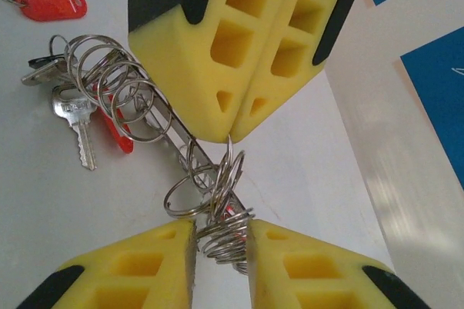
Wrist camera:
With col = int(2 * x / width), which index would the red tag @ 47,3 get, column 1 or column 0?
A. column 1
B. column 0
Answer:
B
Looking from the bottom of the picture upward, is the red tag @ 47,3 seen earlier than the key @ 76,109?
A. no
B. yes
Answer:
A
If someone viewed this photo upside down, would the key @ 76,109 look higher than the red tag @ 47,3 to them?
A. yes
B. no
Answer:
A
